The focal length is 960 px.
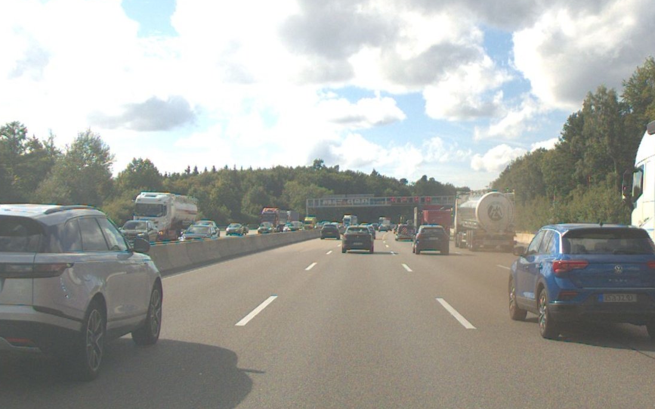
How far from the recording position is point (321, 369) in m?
10.3

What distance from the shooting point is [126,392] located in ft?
29.0

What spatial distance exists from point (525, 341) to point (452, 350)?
1.44 metres

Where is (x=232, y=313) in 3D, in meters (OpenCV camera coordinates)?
(-1.62, 1.79, 16.64)

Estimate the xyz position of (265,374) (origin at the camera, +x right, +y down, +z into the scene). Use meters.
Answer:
(-0.64, 1.68, 9.96)

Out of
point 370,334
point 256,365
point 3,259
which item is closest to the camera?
point 3,259

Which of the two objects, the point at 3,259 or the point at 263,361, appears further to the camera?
the point at 263,361

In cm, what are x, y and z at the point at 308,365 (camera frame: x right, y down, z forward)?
(-21, 169, 1058)

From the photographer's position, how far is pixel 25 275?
780 cm

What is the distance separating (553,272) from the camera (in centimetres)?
1289

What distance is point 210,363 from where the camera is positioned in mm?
10655

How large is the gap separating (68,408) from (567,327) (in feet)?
20.4

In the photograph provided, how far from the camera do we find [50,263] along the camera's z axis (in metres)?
8.24

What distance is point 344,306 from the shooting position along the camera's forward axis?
18.1 m

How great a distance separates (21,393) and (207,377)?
2.47 metres

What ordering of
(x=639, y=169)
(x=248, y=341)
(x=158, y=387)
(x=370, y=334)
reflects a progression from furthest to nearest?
(x=639, y=169), (x=370, y=334), (x=248, y=341), (x=158, y=387)

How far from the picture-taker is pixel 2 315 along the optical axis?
730cm

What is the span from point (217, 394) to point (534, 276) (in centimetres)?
675

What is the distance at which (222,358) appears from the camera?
11159 mm

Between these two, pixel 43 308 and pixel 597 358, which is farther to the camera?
pixel 597 358

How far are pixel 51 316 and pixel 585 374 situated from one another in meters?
5.42

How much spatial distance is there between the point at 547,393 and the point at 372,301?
10.6 m

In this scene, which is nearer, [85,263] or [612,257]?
[85,263]
